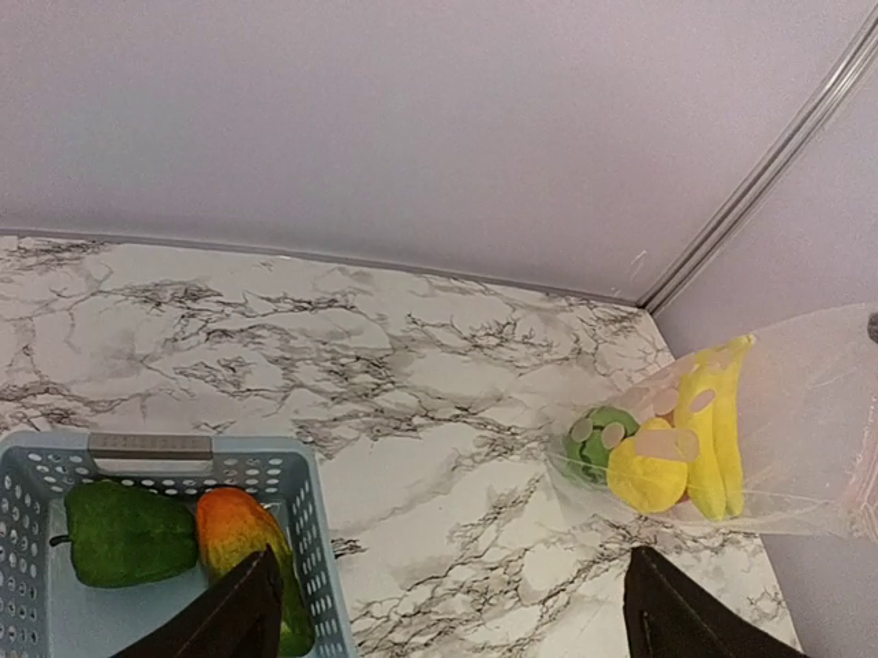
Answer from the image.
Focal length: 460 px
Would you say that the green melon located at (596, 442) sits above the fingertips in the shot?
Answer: Yes.
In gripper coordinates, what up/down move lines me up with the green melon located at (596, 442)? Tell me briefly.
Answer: Go 18.5 centimetres down.
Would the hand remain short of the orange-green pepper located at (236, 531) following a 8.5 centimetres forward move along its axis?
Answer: Yes
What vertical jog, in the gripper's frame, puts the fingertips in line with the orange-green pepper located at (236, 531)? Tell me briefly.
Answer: Go 12.5 centimetres down.
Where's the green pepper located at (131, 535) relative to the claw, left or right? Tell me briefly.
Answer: I'd say left.
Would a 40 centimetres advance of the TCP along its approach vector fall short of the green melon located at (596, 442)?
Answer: No
